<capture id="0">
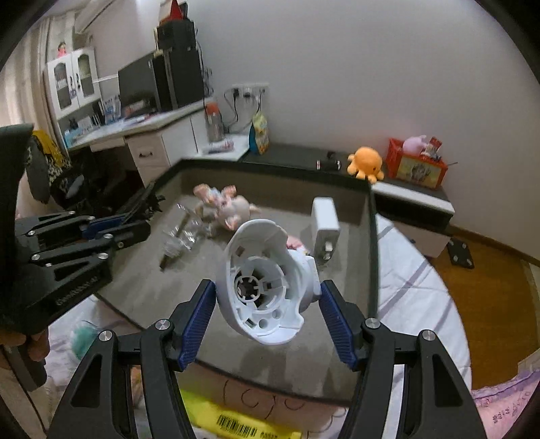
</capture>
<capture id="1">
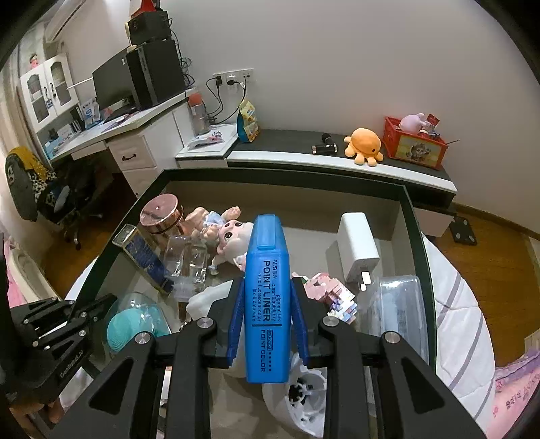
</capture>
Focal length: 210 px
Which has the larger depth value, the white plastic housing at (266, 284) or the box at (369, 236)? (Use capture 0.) The box.
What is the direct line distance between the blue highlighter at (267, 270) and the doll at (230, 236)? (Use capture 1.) 0.080 m.
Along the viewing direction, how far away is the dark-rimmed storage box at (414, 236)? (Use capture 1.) 0.142 m.
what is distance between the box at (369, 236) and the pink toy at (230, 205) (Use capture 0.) 0.148 m.
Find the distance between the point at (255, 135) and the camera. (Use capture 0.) 1.054 m.
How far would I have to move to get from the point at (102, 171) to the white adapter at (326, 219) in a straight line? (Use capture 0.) 1.949 m.
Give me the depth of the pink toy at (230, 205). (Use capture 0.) 0.223 m.
